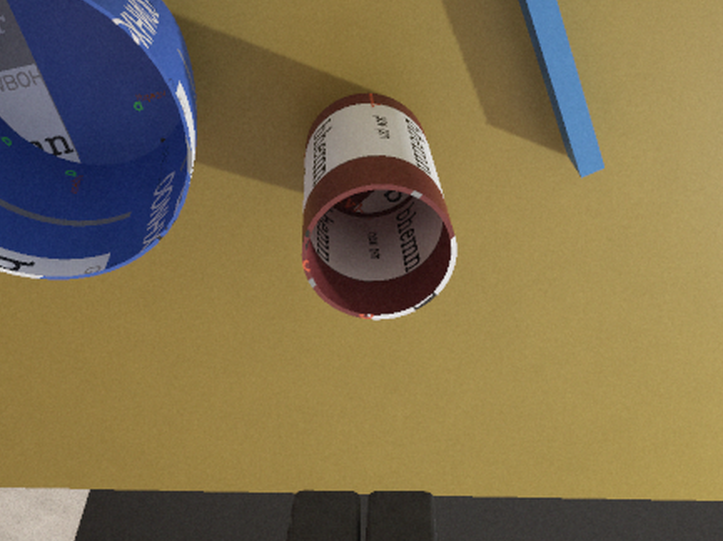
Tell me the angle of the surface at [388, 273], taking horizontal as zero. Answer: About 90°.
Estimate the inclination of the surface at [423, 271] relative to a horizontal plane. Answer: About 90°.
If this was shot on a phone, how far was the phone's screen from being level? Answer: About 31°.
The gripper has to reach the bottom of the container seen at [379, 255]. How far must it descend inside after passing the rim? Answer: About 6.9 centimeters.
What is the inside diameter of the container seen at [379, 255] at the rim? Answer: About 4.3 centimeters.
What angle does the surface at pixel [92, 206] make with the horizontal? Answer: About 82°.
